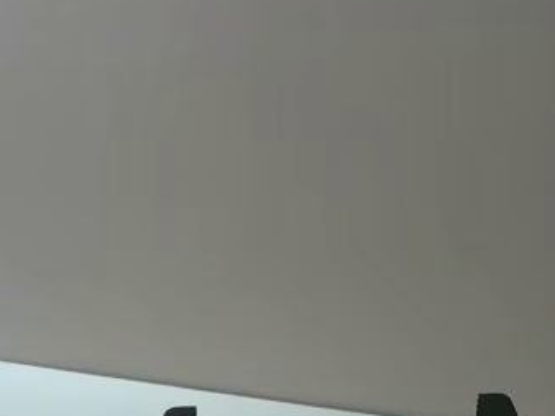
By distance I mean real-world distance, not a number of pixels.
Quick check: how far is point (x=314, y=293) from point (x=119, y=146)?
Answer:
About 185 millimeters
Point (x=155, y=219) or point (x=521, y=48): which one is nearer the camera?
Answer:
Point (x=521, y=48)
Camera-to-point (x=314, y=293) range?
Answer:
About 513 millimeters
Would point (x=119, y=146) be more than 1200 millimeters from the camera in this shot? Answer yes or no.
Answer:
No
